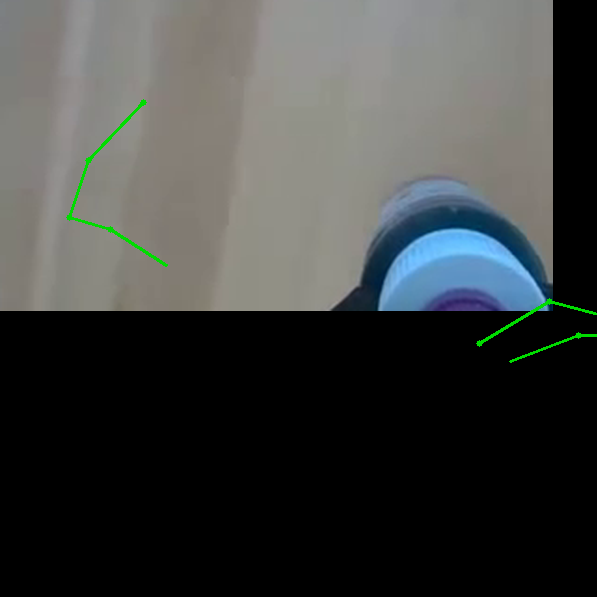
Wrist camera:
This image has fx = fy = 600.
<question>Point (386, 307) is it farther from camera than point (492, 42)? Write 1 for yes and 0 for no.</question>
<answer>0</answer>
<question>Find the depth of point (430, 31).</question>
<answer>Point (430, 31) has a depth from the camera of 267 millimetres.</answer>
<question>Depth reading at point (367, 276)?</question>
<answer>The distance between the lens and point (367, 276) is 105 millimetres.</answer>
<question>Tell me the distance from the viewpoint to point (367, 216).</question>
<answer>Relative to the camera, point (367, 216) sits at a depth of 273 millimetres.</answer>
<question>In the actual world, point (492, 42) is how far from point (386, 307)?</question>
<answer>The real-world distance between point (492, 42) and point (386, 307) is approximately 201 millimetres.</answer>
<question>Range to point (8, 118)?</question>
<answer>Relative to the camera, point (8, 118) sits at a depth of 319 millimetres.</answer>
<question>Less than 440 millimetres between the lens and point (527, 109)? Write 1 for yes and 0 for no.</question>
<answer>1</answer>
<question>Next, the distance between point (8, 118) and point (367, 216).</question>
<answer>The distance of point (8, 118) from point (367, 216) is about 180 millimetres.</answer>
